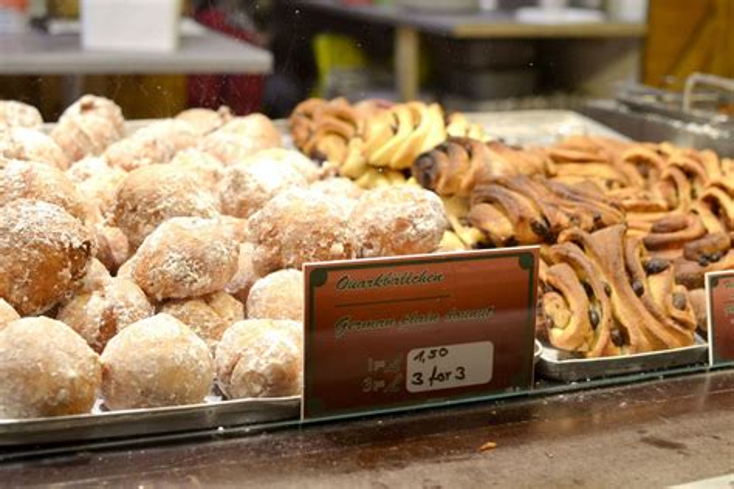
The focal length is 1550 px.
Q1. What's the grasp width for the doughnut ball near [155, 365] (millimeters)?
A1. 64 millimeters

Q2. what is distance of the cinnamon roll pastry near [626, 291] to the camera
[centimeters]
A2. 105.8 centimeters

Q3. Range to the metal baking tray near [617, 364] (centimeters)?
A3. 101.4 centimeters

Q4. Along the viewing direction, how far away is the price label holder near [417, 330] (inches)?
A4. 37.1 inches

